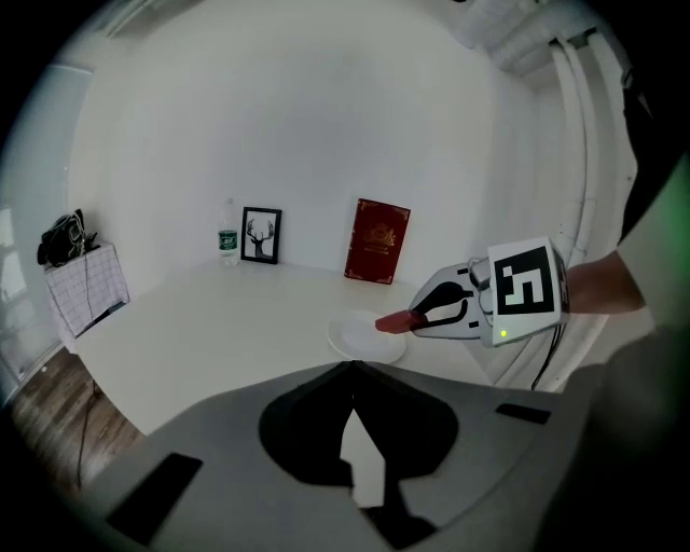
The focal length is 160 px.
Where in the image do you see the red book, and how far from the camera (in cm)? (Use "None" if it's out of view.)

x=376, y=242, 53.6 centimeters

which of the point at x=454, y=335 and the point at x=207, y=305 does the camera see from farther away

The point at x=207, y=305

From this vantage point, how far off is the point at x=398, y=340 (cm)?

29.6 centimeters

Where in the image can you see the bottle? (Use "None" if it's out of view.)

x=226, y=244

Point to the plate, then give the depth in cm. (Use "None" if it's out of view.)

x=350, y=339, 28.7 centimeters

